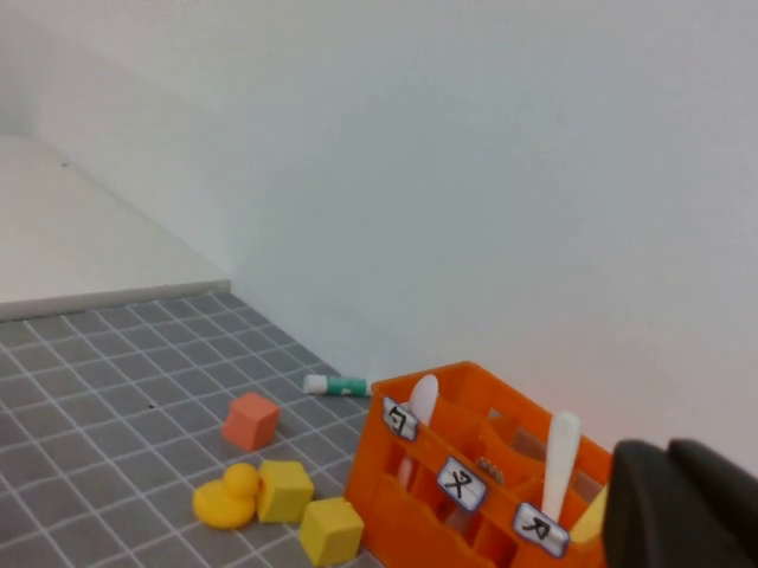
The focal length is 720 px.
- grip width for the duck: 2.0 inches
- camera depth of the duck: 22.0 inches
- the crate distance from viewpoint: 24.5 inches
